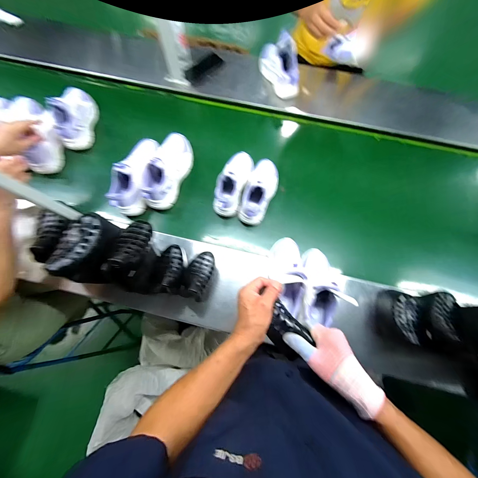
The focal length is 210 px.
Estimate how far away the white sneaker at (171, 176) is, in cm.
69.6
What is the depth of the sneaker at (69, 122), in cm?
73.5
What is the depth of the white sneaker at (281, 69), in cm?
76.4
